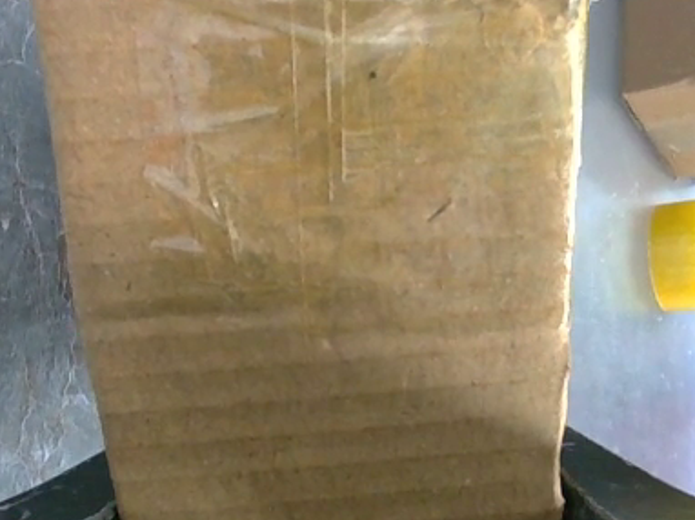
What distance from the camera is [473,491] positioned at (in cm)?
7.9

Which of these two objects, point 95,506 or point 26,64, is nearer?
point 95,506

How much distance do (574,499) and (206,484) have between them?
4.3cm

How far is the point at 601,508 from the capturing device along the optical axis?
0.077 metres

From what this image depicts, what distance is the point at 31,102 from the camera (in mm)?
189

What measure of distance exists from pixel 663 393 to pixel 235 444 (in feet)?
1.926

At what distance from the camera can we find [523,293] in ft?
0.245

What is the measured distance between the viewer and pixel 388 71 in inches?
2.76

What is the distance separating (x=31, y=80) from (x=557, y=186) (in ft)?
0.528

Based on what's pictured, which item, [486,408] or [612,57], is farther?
[612,57]

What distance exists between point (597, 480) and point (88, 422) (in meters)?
0.147

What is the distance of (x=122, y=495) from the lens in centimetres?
7.9

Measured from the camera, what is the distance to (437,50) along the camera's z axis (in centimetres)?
7.0

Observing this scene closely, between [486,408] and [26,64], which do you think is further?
[26,64]

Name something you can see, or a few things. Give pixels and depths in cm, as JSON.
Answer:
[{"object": "box", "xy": [321, 275], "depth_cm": 7.4}]

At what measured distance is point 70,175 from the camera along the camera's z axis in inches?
2.81

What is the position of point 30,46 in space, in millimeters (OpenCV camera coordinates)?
(-83, -56, 190)

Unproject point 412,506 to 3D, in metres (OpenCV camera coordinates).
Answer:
(0.007, 0.028, 0.079)
